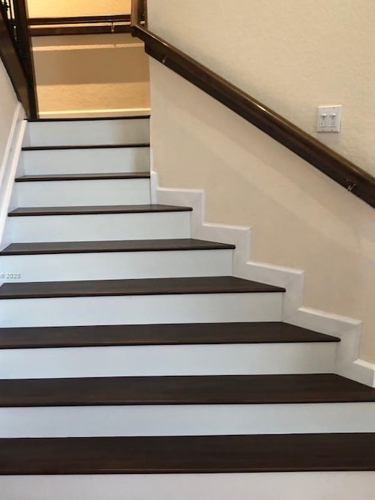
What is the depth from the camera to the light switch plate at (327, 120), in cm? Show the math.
Edges: (329, 105), (329, 133)
Actual size parallel to the image plane ≈ 10.3 cm
Size in the image = 133 − 105 = 28 px
Focal length ≈ 470 px
Distance from the camera = focal length × actual size / size in the image = 470 × 10.3 / 28 = 172.9 cm
